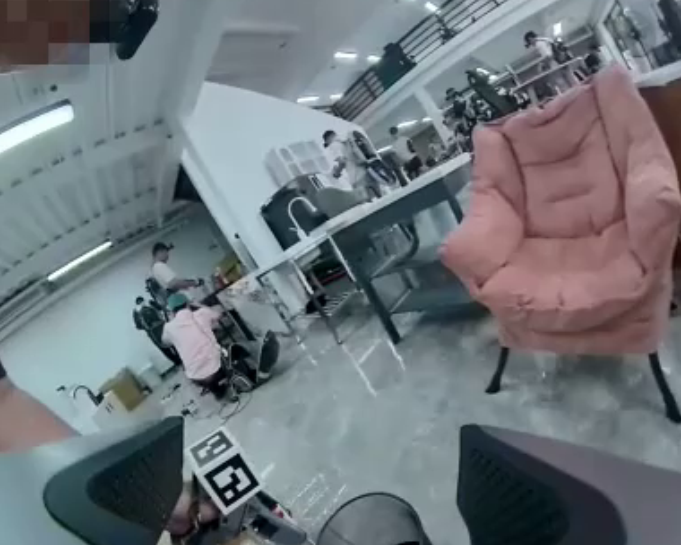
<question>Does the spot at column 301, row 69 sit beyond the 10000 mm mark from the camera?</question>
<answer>no</answer>
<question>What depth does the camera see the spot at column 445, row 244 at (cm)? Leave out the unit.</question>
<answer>75.7</answer>
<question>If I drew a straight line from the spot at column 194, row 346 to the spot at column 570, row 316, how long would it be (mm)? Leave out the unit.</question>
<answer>2276</answer>
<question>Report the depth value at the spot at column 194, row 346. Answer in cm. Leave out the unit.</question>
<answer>194.9</answer>
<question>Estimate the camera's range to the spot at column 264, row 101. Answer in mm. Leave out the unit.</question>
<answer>4039</answer>
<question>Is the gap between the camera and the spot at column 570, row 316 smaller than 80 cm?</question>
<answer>yes</answer>
